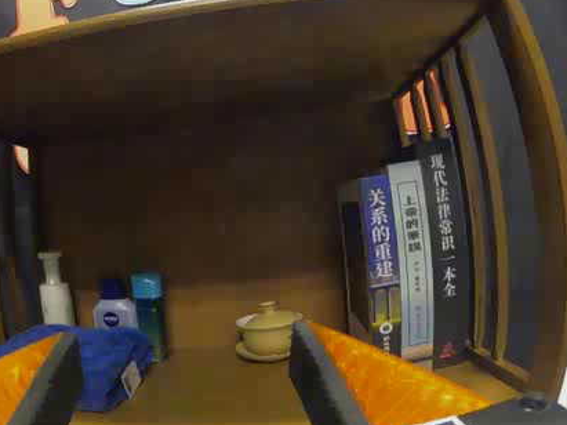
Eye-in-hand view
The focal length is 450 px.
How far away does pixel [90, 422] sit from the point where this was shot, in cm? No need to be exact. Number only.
38

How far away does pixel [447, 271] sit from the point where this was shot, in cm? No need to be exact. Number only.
43

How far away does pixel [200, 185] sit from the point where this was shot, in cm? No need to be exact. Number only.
65

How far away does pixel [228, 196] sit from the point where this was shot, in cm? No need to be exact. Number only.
65

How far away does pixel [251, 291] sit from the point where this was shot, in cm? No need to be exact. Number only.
65

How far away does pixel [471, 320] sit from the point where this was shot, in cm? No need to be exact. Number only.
43

